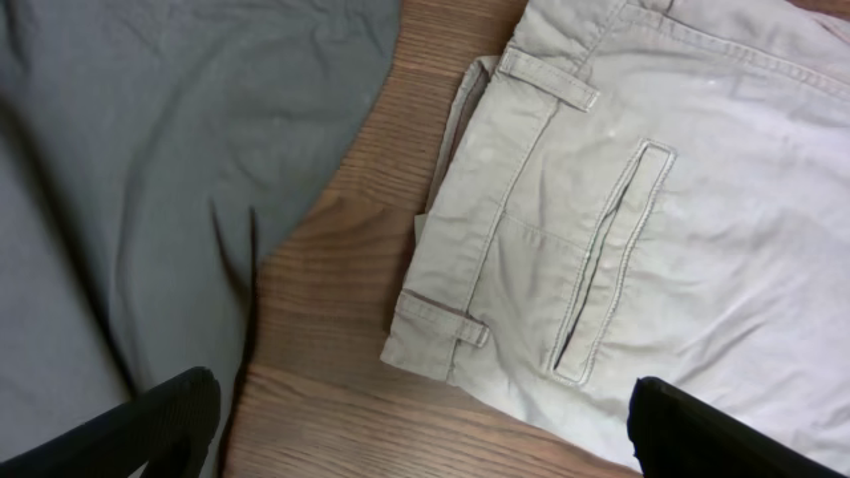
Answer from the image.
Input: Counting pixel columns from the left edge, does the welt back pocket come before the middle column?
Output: no
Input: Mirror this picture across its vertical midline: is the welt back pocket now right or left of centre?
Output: left
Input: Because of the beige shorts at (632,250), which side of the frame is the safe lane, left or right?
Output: left
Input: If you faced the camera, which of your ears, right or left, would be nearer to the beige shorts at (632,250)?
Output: left
